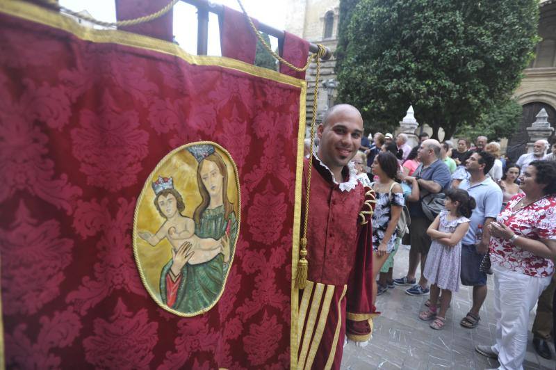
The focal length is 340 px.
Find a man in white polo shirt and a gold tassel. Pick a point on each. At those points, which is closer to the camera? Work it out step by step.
Man in white polo shirt: pixel (478, 230), depth ≈ 295.3 cm
Gold tassel: pixel (302, 266), depth ≈ 138.4 cm
Comparison: 138.4 < 295.3
Closer to the camera: gold tassel
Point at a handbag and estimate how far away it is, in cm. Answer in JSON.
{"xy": [402, 216], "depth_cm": 306.0}
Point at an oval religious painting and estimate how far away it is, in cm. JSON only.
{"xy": [188, 227], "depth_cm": 104.7}
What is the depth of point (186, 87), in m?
0.990
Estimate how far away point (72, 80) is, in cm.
83.7
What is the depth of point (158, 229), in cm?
98.9
